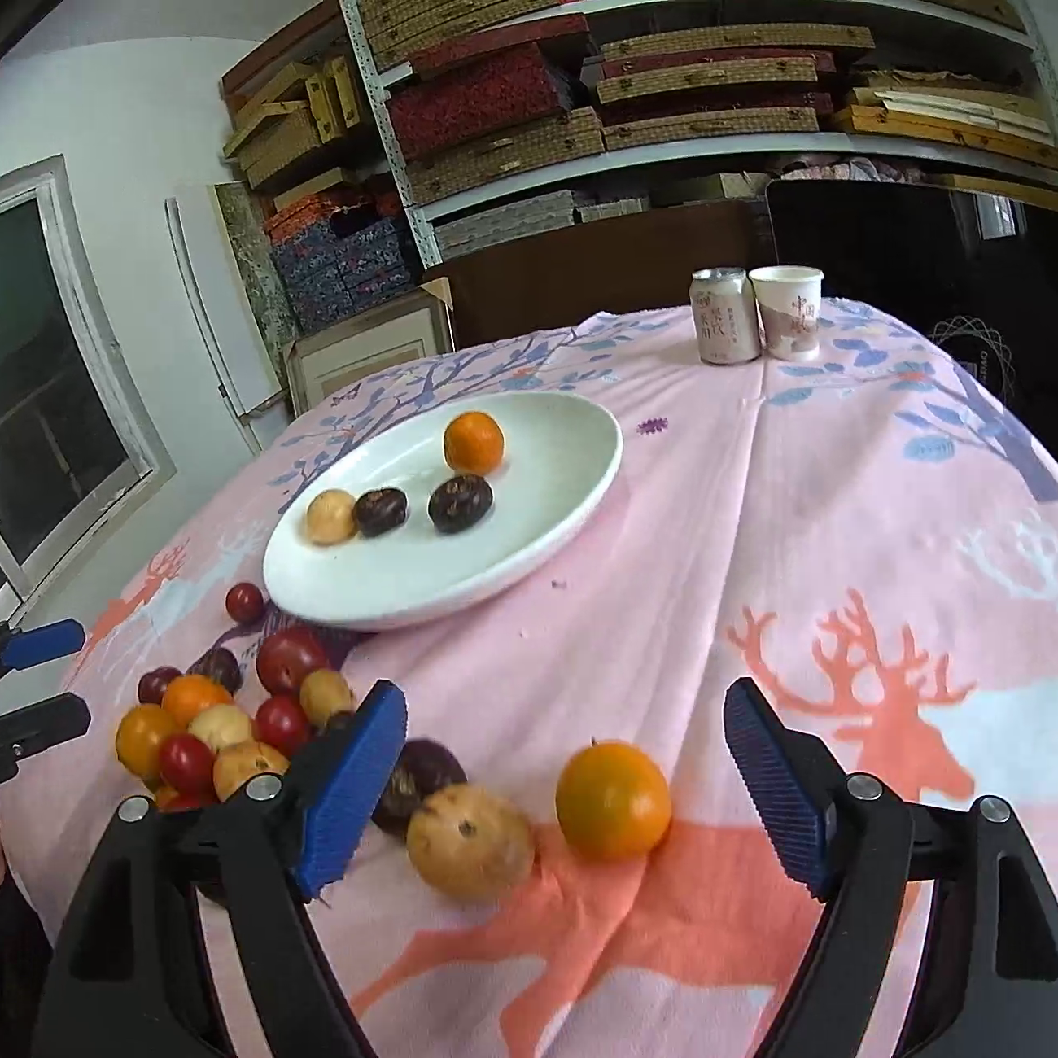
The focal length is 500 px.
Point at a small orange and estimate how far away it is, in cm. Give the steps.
Pixel: (471, 442)
Opposite edges: (443, 443), (504, 443)
Apparent size = 504 − 443 = 61 px
True size ≈ 4.3 cm
Distance from the camera = focal length × true size / apparent size = 500 × 4.3 / 61 = 35.2 cm
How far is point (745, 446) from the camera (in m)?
0.32
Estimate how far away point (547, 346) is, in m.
0.61
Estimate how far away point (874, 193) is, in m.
0.73
